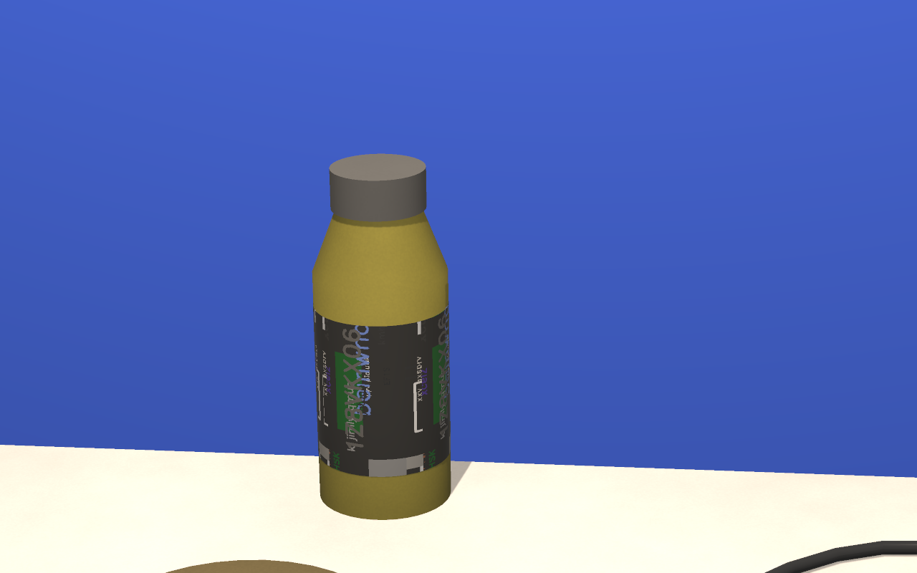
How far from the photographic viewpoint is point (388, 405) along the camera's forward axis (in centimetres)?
66.5

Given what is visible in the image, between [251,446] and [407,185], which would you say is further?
[251,446]

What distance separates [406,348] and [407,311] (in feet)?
0.040

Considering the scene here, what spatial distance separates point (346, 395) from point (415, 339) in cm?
2.9

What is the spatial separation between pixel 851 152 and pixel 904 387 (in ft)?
0.373

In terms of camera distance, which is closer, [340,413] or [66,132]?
[340,413]

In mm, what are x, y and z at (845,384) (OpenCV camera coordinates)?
(176, 45, 973)

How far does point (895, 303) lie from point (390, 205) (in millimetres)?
377

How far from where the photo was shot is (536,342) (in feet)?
3.224

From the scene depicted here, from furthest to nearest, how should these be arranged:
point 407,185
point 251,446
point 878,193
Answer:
point 251,446 > point 878,193 > point 407,185

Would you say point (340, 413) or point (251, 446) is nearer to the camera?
point (340, 413)

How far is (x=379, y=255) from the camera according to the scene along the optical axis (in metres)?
0.653

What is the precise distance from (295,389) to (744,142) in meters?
0.240

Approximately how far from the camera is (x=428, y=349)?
665 mm

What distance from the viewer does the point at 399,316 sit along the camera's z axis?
25.83 inches

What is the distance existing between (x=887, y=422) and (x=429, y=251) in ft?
1.256

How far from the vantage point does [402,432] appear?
26.34 inches

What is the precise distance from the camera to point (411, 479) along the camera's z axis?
676 millimetres

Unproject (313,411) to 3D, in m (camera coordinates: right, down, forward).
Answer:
(-0.068, 0.059, 1.007)

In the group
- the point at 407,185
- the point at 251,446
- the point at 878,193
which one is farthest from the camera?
the point at 251,446

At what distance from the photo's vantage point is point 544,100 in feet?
3.098

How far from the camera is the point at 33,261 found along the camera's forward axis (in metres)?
0.997

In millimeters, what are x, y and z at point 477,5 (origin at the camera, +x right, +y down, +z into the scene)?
(8, -123, 933)
